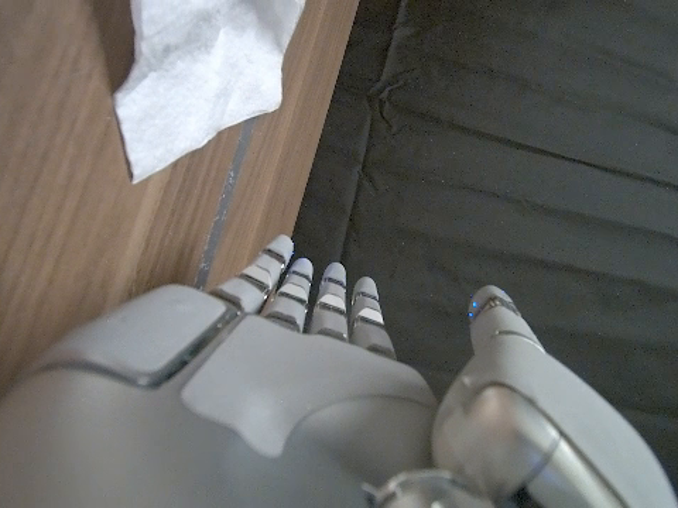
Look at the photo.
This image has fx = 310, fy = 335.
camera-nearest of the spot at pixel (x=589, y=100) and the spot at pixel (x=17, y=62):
The spot at pixel (x=17, y=62).
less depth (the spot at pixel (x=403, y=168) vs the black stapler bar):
No black stapler bar in this image.
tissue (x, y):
(x=205, y=71)
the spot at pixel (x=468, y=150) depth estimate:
52.5 cm.
